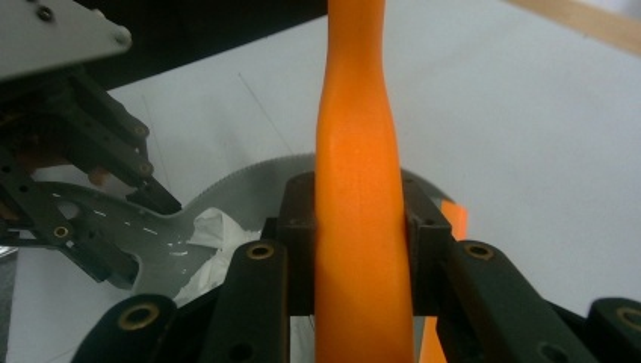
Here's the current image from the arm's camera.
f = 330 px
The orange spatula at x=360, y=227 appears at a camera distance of 0.08 m.
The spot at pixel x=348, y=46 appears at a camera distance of 0.09 m.
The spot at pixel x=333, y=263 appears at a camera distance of 0.08 m.
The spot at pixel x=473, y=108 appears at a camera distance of 0.26 m.
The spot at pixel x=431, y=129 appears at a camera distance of 0.25 m.
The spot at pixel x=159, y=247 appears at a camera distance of 0.18 m.
